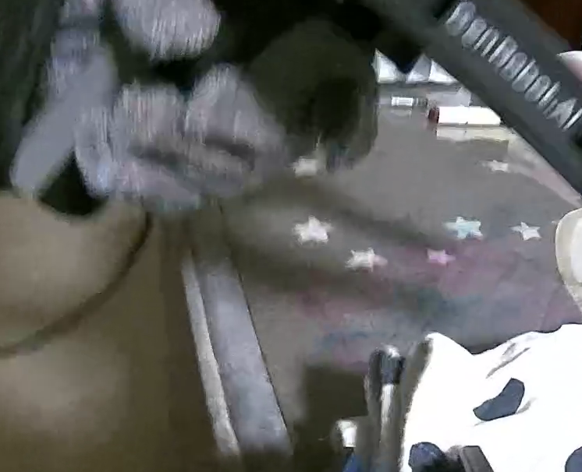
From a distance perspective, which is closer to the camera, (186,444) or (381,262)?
(186,444)

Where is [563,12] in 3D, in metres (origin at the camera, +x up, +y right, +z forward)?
(1.502, 1.648, 3.211)

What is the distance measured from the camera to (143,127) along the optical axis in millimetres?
159

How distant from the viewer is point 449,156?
1.486ft

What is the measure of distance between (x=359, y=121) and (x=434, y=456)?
9.6cm

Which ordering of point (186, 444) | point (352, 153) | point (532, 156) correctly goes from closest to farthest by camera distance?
point (352, 153), point (186, 444), point (532, 156)

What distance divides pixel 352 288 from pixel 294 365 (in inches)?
2.55

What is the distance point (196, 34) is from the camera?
143 millimetres

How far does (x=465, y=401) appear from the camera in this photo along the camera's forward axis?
0.158m

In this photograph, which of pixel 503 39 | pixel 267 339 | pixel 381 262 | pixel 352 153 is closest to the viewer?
pixel 503 39

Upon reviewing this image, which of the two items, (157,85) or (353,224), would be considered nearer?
(157,85)

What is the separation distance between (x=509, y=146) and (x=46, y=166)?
41.9 centimetres

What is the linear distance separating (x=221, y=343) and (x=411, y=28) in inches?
6.98

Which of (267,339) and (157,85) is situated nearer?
(157,85)

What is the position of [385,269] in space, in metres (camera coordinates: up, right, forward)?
(-0.018, 0.051, 0.310)

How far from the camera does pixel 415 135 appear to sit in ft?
1.613

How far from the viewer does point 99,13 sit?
16.8cm

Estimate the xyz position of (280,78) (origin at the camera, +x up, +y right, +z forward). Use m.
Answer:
(0.045, -0.004, 0.160)

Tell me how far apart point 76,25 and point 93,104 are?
0.127 feet

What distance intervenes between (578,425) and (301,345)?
13.1 cm

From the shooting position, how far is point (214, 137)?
6.41 inches

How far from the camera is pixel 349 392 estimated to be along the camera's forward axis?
23.0 centimetres

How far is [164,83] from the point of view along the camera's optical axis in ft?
0.525
